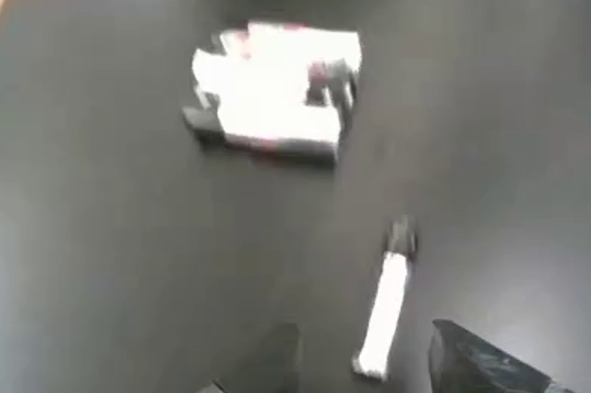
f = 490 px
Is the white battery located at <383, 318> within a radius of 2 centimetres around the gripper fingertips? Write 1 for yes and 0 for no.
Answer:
0
